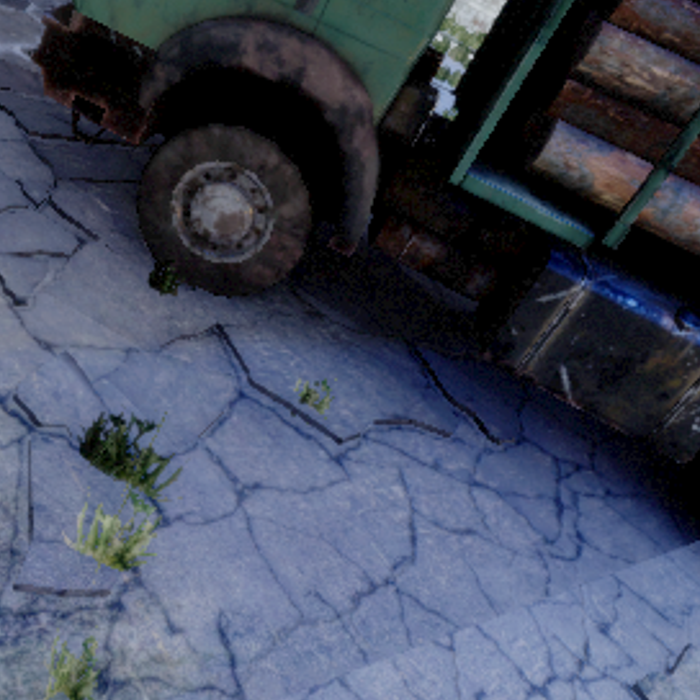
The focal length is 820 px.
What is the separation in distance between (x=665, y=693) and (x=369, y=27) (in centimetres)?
392

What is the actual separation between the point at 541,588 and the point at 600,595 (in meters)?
0.46

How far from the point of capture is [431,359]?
269 inches

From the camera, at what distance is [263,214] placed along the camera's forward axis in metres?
5.62

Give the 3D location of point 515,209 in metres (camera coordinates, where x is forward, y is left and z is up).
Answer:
(5.12, -0.92, 0.85)

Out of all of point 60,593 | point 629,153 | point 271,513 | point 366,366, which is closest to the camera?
point 60,593

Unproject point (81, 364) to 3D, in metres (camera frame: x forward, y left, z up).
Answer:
(4.52, 1.54, -0.08)

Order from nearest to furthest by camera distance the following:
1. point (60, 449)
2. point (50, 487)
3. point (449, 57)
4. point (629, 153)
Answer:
1. point (50, 487)
2. point (60, 449)
3. point (629, 153)
4. point (449, 57)

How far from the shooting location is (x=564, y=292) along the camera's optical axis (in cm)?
539

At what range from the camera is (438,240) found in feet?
19.5

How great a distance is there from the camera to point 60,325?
15.4 feet

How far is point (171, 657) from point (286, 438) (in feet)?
5.93

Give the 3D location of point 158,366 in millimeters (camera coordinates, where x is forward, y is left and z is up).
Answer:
(4805, 1159, -94)

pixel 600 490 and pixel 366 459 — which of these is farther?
pixel 600 490

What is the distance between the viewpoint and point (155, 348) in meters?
5.01

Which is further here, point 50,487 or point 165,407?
point 165,407

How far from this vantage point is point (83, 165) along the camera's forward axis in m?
6.53

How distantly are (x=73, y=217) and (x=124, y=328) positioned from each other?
1.16m

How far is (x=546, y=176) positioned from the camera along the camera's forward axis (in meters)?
5.12

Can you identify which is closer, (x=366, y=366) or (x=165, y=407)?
(x=165, y=407)

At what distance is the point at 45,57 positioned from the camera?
5.15 metres

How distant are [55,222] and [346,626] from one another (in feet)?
11.1

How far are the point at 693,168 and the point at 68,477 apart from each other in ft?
12.7
